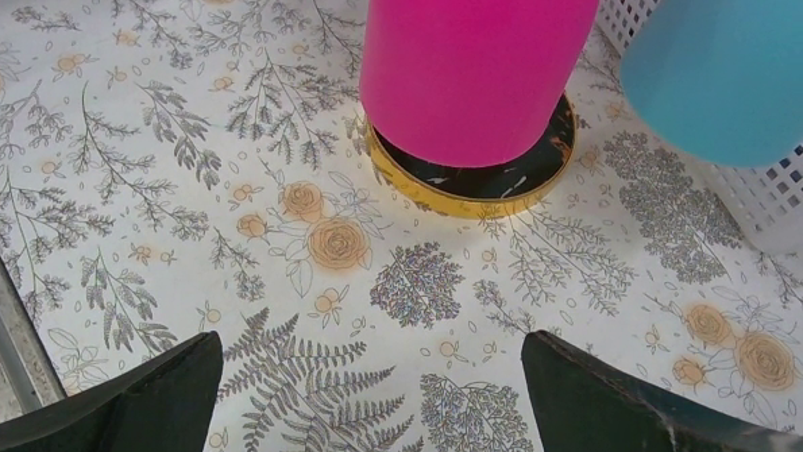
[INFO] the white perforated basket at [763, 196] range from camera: 34.0cm
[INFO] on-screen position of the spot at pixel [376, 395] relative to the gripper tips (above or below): below
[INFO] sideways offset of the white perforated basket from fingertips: 25.2cm to the right
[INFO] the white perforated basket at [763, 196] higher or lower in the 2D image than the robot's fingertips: higher
